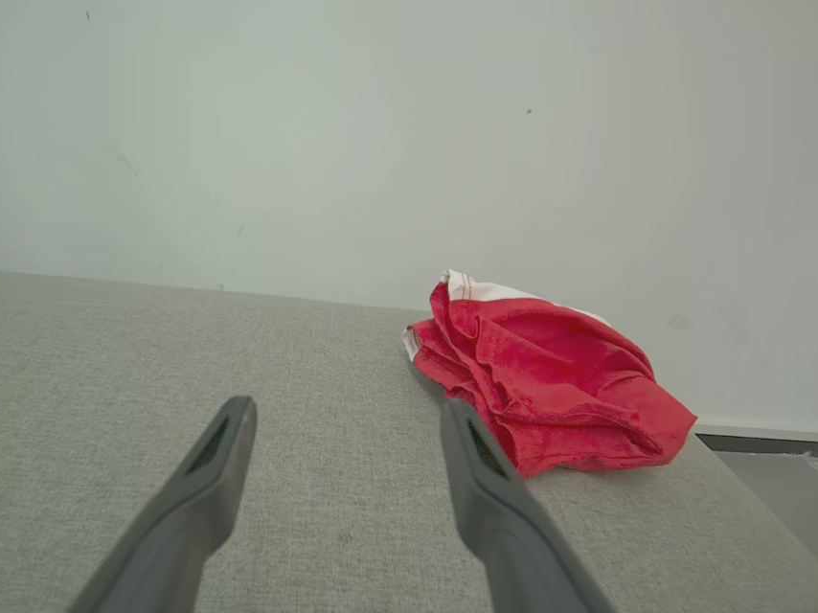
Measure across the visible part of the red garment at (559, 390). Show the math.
Actual size ~ 16.2 cm
Endpoints: (447, 275), (633, 466)
Apparent size = sqrt((633 - 447)**2 + (466 - 275)**2) = 267 px
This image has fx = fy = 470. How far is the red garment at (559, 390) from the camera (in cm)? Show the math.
Depth = focal length * actual size / apparent size = 470 * 16.2 / 267 = 28.5 cm
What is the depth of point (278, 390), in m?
0.30
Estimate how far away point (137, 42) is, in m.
0.56
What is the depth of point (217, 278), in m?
0.71
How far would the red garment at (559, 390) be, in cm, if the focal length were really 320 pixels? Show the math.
Depth = focal length * actual size / apparent size = 320 * 16.2 / 267 = 19.4 cm
